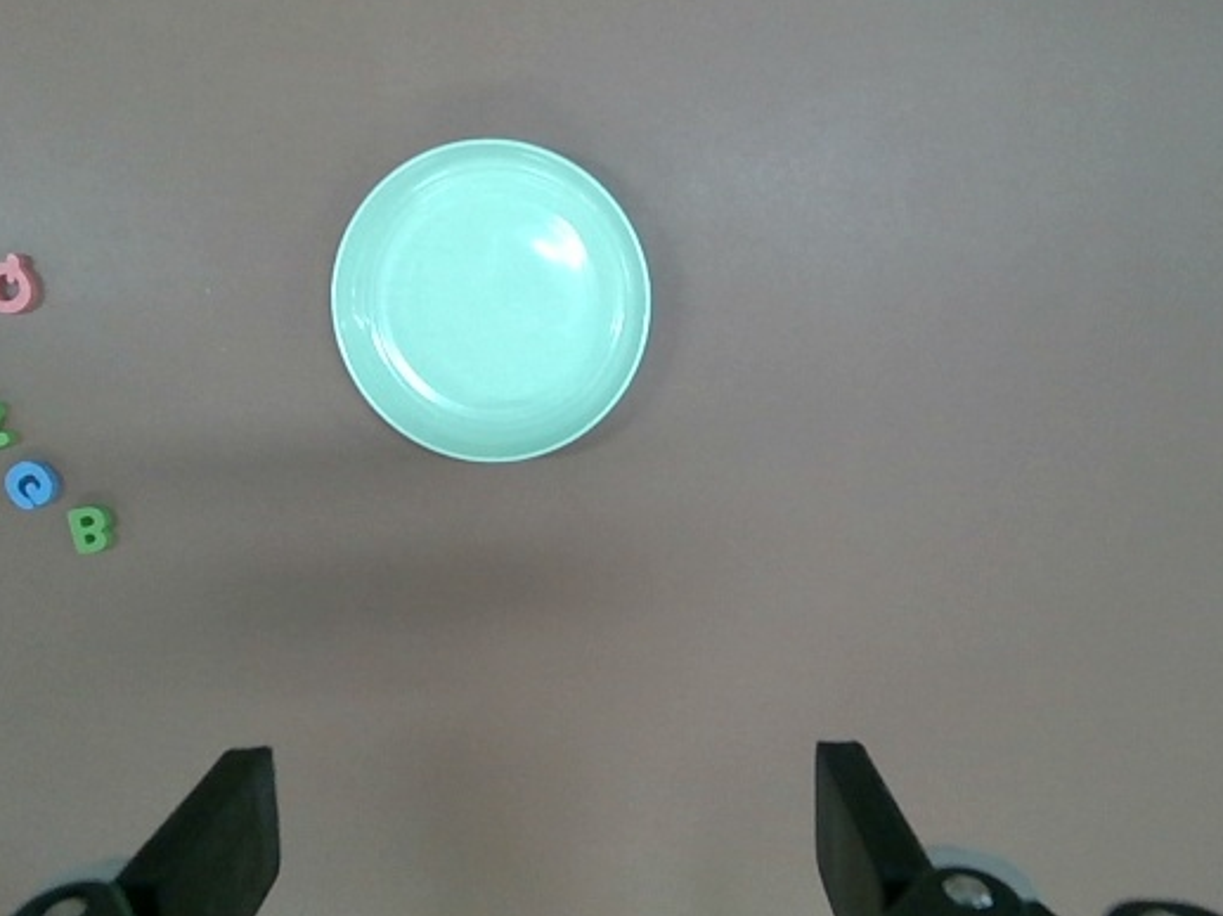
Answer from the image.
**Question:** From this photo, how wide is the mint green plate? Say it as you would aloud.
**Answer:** eight inches

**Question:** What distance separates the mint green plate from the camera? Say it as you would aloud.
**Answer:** twenty-three inches

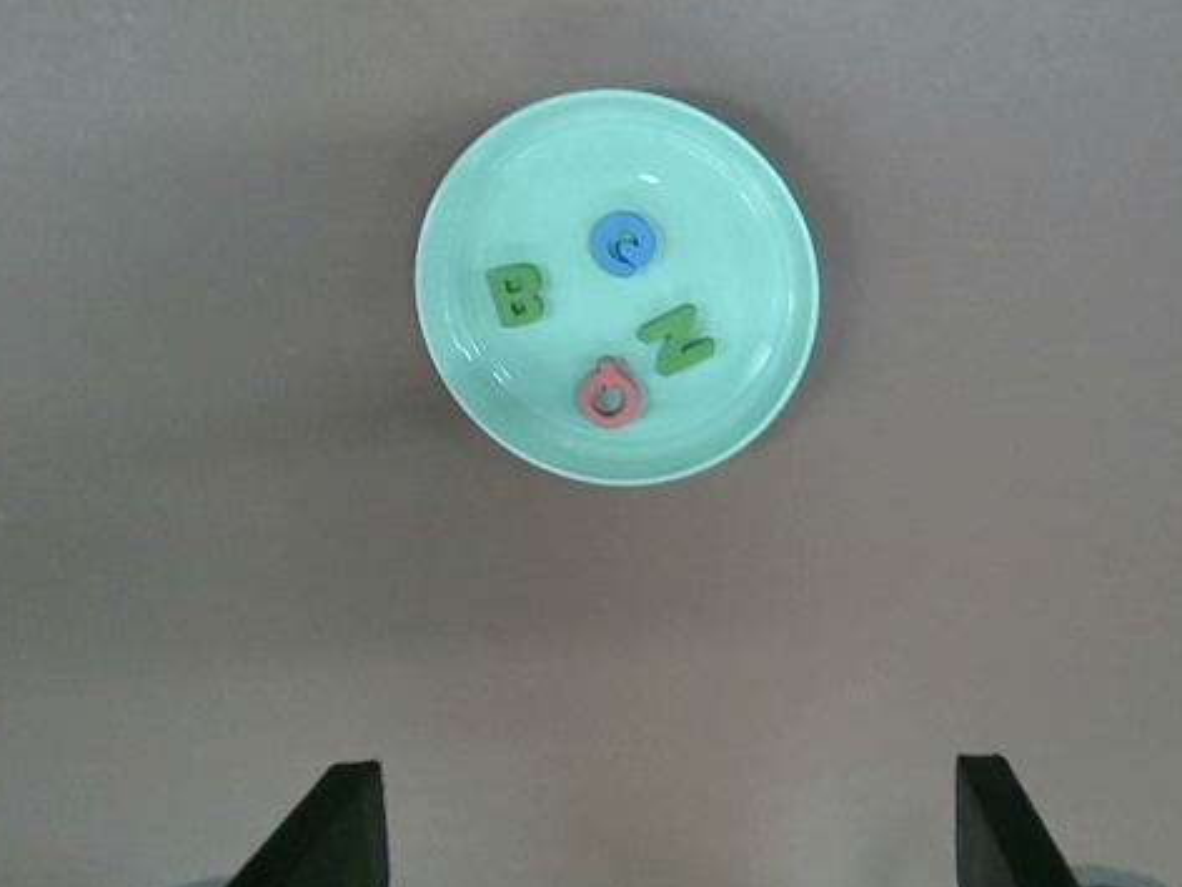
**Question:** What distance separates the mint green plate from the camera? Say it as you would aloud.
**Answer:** twenty inches

